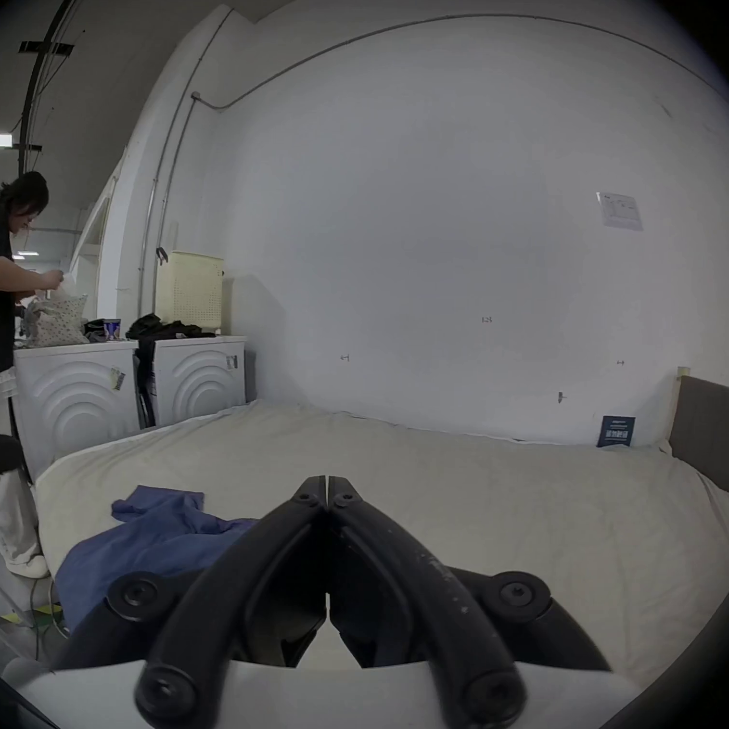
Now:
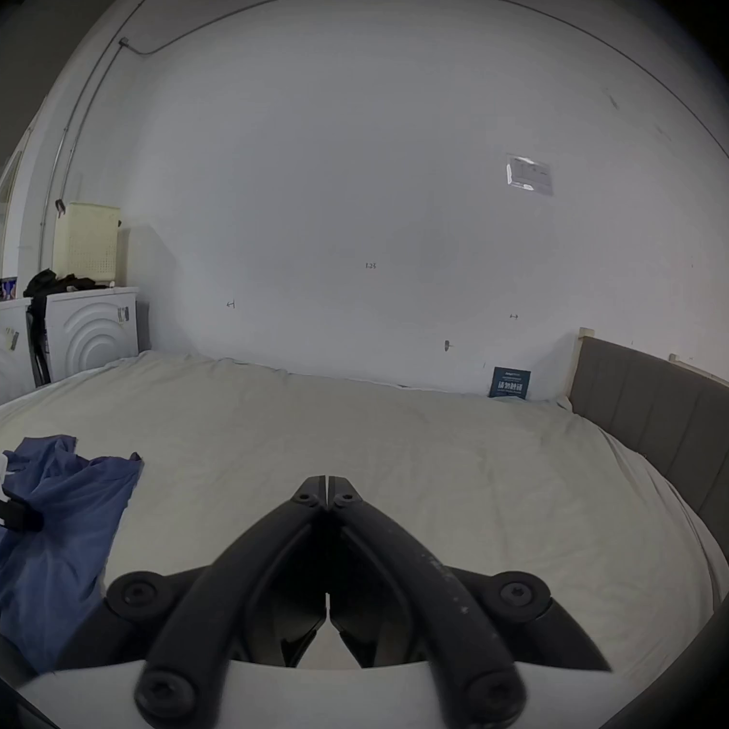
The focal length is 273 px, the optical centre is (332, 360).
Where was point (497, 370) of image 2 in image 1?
[605, 419]
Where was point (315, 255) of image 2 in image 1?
[432, 310]
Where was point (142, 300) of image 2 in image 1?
[250, 349]
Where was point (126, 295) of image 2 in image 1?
[235, 344]
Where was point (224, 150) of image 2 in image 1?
[326, 203]
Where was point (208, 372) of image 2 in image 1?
[328, 426]
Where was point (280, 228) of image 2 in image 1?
[394, 283]
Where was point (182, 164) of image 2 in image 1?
[283, 217]
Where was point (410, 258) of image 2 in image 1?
[524, 310]
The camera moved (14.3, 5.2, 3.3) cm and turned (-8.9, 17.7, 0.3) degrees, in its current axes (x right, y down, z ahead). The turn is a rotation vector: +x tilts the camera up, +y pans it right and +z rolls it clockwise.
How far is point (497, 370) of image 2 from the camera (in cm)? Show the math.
Match in image 1: (605, 419)
Lens distortion: too large to triangulate
Depth by eye ≈ 100.1 cm
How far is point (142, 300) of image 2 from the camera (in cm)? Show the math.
Match in image 1: (250, 349)
Lens distortion: too large to triangulate
Depth by eye ≈ 139.6 cm
